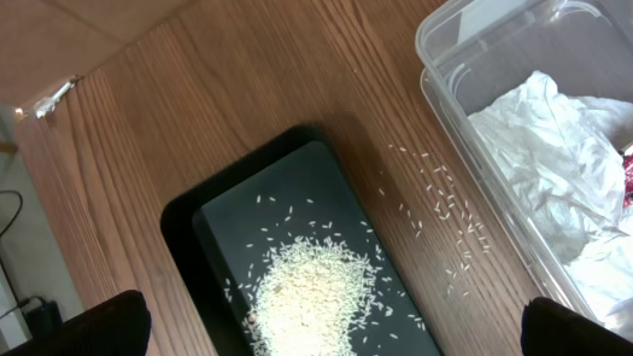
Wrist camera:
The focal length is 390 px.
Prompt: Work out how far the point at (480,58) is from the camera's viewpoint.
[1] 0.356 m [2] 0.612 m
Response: 1

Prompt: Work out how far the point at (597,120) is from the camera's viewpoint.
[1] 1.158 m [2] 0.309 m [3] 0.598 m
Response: 2

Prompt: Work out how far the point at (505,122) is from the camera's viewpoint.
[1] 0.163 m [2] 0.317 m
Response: 2

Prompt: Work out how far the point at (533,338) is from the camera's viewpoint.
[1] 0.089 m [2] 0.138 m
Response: 1

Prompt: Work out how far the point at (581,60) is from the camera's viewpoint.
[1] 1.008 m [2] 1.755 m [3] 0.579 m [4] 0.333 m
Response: 4

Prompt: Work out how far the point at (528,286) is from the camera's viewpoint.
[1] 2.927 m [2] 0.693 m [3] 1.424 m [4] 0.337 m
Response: 4

